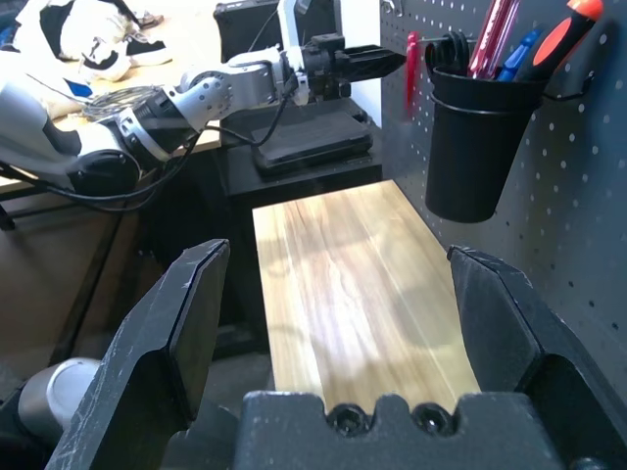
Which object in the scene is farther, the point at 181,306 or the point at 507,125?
the point at 507,125

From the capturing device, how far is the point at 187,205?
3.037 ft

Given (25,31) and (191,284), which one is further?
(25,31)

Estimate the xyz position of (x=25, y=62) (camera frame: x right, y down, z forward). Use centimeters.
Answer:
(-74.7, -46.9, 102.2)

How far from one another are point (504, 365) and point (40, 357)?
4.862 ft

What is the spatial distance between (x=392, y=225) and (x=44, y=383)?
534 mm

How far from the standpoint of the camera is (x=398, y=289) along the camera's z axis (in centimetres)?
55.4

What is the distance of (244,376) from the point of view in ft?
3.835

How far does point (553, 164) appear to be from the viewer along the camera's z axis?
0.337m

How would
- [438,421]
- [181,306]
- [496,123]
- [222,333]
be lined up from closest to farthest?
[438,421] → [181,306] → [496,123] → [222,333]

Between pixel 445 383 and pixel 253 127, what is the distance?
1096 millimetres

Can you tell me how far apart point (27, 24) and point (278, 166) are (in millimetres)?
1368

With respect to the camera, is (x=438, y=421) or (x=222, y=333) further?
(x=222, y=333)

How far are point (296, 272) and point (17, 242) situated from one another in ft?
5.946

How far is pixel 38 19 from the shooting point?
1574 mm

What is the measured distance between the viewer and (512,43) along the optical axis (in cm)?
34.6

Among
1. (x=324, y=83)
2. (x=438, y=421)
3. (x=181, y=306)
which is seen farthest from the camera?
(x=324, y=83)

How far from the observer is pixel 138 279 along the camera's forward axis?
5.107 feet

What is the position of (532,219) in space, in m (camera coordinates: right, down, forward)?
(0.227, -0.017, 0.383)

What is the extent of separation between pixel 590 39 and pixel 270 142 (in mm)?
946

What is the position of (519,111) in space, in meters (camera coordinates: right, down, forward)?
(0.153, -0.090, 0.273)

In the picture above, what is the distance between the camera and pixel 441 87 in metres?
0.294

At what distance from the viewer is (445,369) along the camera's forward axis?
0.447m
